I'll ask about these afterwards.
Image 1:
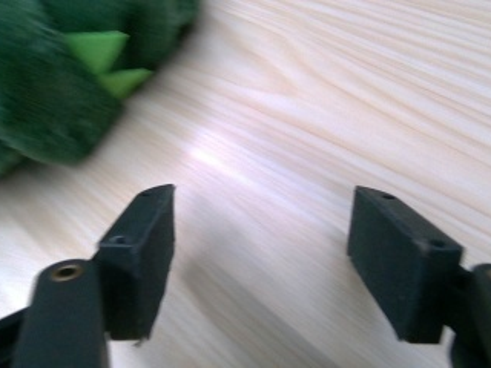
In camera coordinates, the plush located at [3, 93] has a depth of 103 mm.
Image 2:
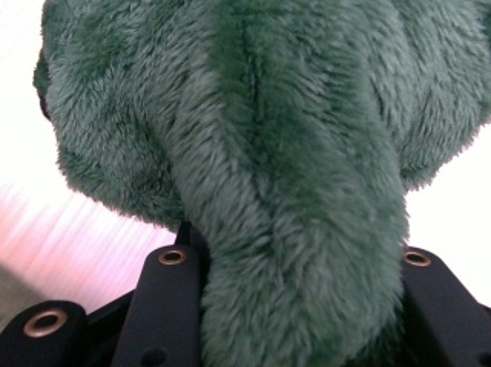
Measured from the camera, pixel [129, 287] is 258 mm away.
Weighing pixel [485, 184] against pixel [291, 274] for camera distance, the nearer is pixel [291, 274].
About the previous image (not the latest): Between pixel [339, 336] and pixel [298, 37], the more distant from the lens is pixel [298, 37].
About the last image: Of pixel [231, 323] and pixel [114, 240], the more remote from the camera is pixel [114, 240].
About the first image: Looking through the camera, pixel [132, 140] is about 140 mm away.
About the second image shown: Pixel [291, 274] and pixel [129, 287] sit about 230 mm from each other.
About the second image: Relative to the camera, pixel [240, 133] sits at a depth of 67 mm.
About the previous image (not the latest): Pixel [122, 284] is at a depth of 65 mm.
